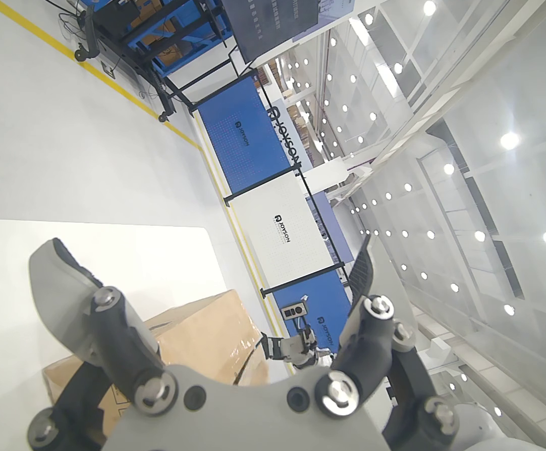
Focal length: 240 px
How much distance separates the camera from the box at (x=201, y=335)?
0.33m
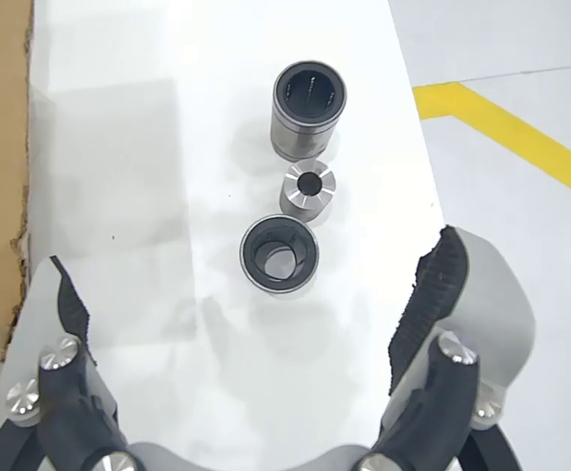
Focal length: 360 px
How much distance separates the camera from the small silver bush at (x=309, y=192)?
0.26m
